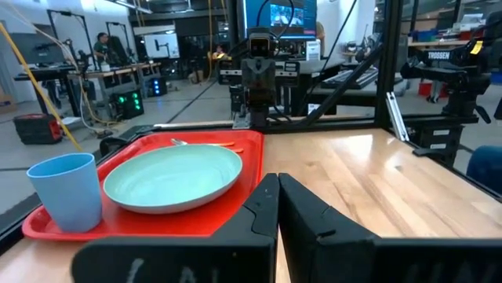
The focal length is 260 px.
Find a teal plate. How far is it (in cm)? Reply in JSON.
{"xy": [166, 181], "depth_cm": 50.0}
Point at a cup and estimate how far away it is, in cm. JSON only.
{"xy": [63, 176], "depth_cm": 32.6}
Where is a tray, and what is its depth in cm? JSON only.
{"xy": [196, 222], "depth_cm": 37.8}
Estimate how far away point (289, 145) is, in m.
0.653
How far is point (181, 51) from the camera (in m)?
5.502
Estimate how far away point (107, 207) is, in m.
0.433
